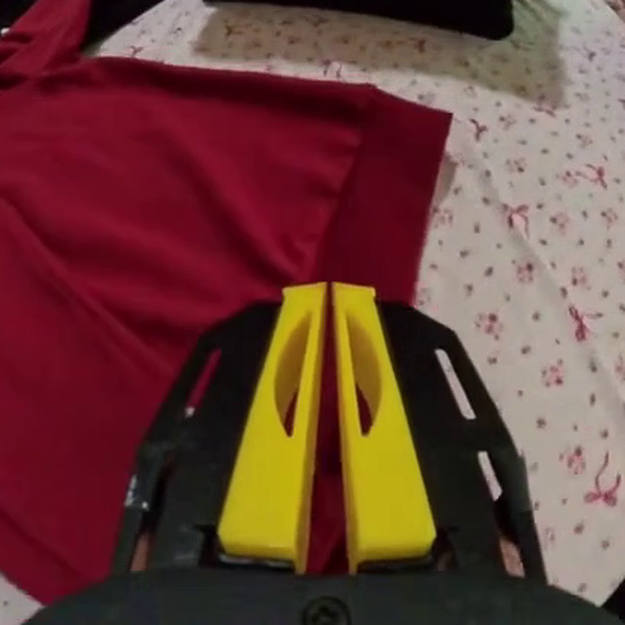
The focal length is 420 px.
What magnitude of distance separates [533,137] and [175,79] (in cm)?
29.5

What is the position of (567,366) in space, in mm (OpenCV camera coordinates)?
(149, 33, 220)

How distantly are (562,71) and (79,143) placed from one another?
0.44 m

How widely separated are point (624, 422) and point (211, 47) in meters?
0.45

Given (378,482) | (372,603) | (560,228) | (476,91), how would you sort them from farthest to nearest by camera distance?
(476,91) > (560,228) > (378,482) > (372,603)

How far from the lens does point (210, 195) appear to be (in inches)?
10.40

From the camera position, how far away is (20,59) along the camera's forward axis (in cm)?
33.3

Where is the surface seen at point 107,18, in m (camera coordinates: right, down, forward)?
(-0.231, -0.323, 0.368)

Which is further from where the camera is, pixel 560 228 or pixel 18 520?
pixel 560 228

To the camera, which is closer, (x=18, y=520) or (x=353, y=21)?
(x=18, y=520)

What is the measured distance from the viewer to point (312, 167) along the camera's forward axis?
26.5 centimetres

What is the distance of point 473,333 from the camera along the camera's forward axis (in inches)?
9.08

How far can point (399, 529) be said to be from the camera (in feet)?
0.20

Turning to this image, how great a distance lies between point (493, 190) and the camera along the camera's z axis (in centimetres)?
26.8

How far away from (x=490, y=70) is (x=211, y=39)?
0.866 feet

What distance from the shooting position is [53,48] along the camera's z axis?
1.069 feet

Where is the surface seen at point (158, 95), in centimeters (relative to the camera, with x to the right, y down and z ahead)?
(-13.0, -18.1, 31.3)

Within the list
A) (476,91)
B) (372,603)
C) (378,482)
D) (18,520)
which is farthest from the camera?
(476,91)

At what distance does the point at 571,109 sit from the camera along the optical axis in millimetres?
299

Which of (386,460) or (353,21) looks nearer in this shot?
(386,460)

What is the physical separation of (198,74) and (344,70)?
0.12 m

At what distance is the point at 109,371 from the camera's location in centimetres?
21.8

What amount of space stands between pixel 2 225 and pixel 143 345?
171 mm
